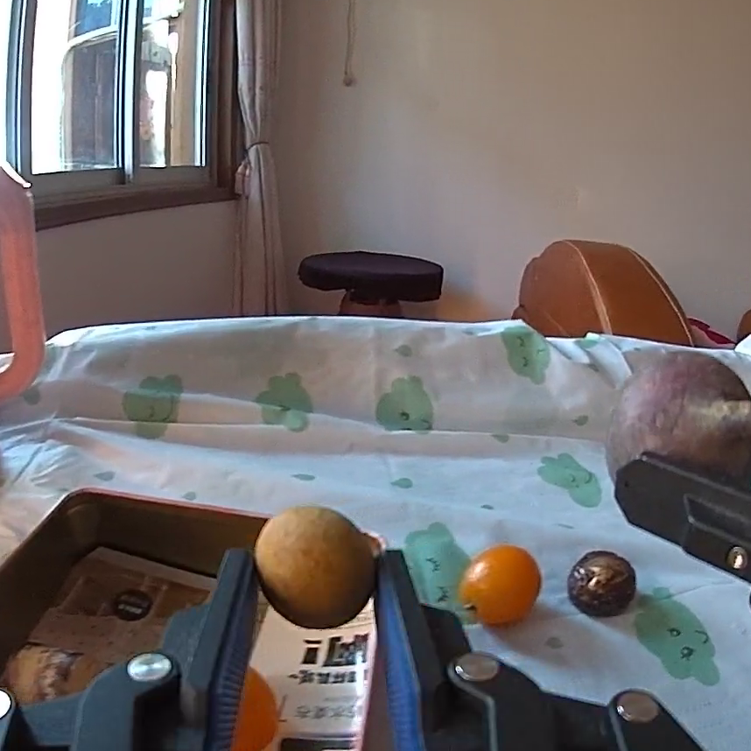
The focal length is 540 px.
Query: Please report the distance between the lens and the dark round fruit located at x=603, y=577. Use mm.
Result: 222 mm
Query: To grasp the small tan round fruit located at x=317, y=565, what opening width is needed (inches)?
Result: 1.0 in
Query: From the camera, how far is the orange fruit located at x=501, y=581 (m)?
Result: 0.216 m
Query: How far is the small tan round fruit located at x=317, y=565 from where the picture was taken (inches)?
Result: 4.2 in
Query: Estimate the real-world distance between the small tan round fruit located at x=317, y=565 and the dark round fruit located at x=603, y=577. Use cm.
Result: 18.4 cm
